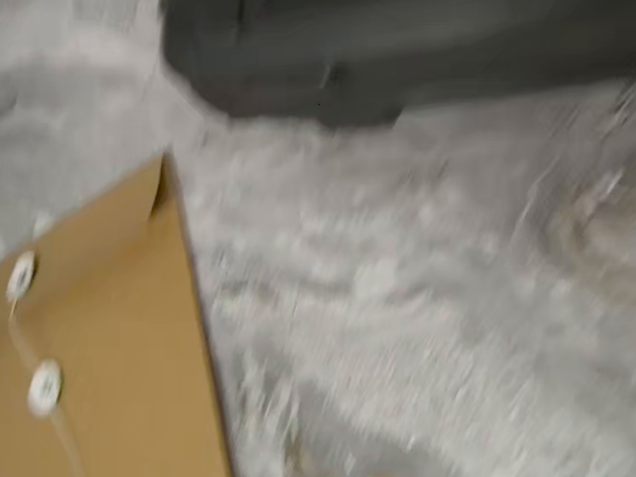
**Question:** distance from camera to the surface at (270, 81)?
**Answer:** Approx. 23.2 cm.

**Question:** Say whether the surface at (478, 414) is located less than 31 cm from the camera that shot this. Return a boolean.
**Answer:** True

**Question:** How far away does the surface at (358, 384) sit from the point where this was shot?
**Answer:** Approx. 26.2 cm.

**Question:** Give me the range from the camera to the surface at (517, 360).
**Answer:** Approx. 22.5 cm.

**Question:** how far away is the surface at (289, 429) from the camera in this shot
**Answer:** Approx. 28.0 cm.

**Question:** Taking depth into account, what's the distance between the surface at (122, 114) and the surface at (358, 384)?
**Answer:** Approx. 21.8 cm.

